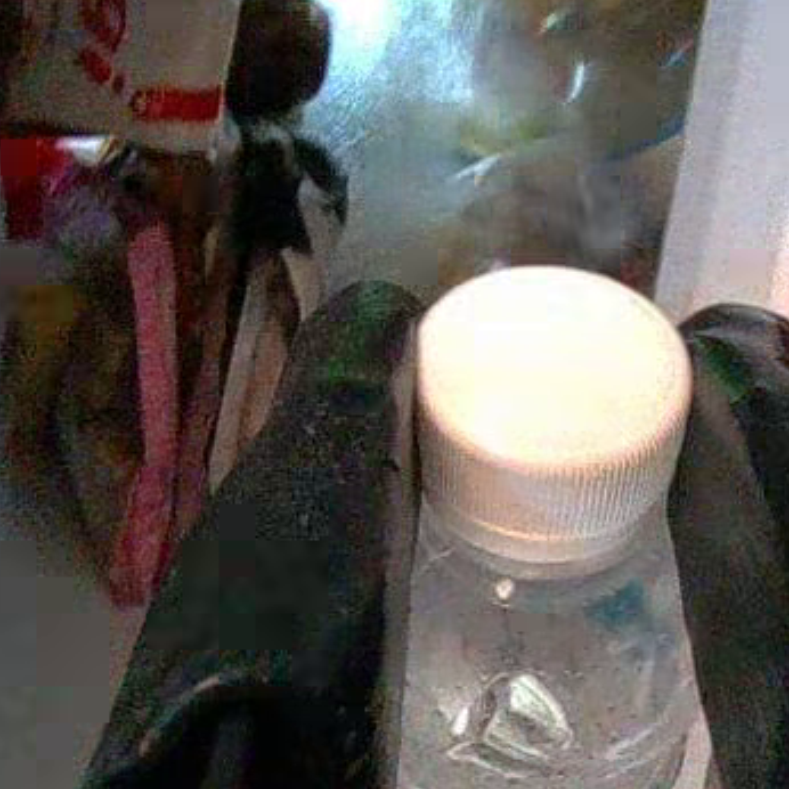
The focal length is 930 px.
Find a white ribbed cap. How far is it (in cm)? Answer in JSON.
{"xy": [552, 370], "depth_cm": 8.7}
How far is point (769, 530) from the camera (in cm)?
6.8
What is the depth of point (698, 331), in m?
0.094
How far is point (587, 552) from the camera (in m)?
0.087
